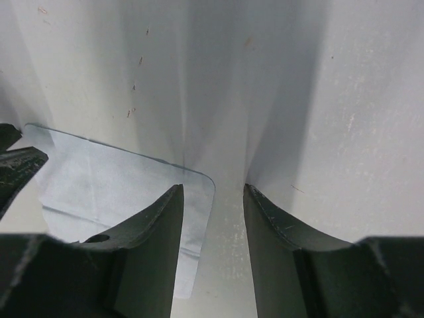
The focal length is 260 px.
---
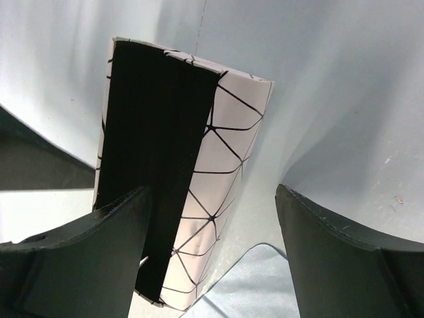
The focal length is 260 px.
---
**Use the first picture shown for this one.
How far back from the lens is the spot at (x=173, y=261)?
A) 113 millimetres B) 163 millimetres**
A)

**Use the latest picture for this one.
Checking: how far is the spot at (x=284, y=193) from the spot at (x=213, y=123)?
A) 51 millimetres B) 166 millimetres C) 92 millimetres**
A)

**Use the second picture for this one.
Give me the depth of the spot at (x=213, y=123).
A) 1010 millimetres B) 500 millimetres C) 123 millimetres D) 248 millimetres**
C)

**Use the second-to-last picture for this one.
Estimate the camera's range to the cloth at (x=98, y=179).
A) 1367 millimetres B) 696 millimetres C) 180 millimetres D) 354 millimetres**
C)

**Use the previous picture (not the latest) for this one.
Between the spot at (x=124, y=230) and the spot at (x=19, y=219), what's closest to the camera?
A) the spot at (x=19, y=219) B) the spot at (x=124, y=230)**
B)

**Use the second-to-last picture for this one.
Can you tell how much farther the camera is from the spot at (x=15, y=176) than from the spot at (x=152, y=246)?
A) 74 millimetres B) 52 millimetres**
A)

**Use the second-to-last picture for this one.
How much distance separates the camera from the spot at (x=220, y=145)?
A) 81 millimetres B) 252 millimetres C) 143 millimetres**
C)

